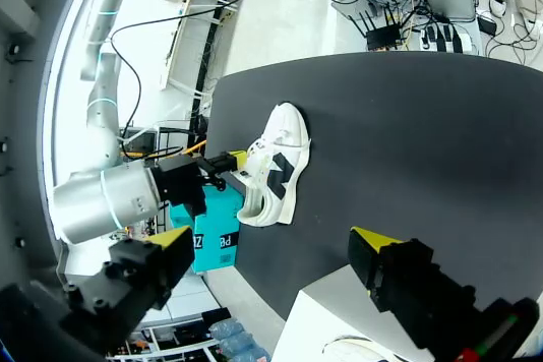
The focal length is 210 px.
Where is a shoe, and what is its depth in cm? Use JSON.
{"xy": [274, 171], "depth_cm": 45.3}
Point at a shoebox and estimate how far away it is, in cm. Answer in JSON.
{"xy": [324, 323], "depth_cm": 22.3}
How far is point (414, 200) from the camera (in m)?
0.28
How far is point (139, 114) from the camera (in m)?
2.73
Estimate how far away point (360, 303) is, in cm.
23.7
